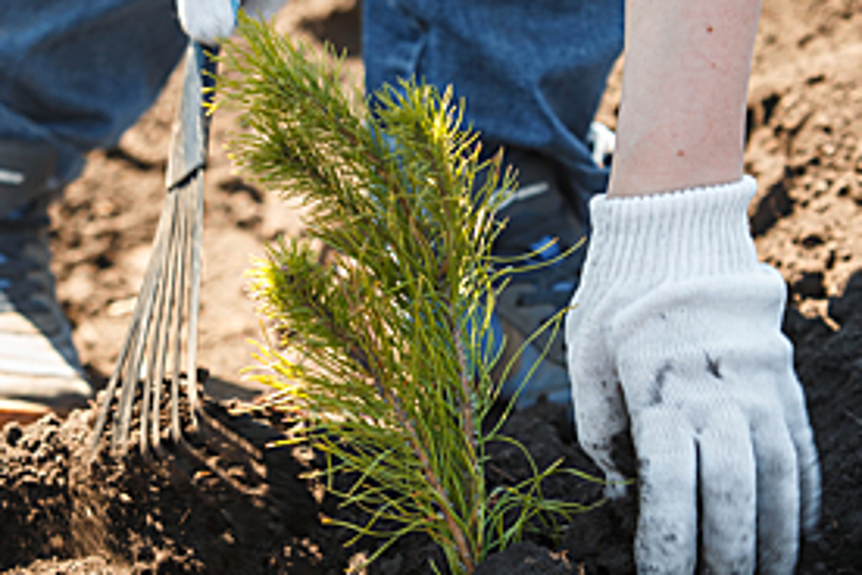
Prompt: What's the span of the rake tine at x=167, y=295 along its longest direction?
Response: About 20.4 cm.

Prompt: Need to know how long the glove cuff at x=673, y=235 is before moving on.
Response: About 7.1 cm.

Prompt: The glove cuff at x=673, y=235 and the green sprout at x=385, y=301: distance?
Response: About 13.6 cm.

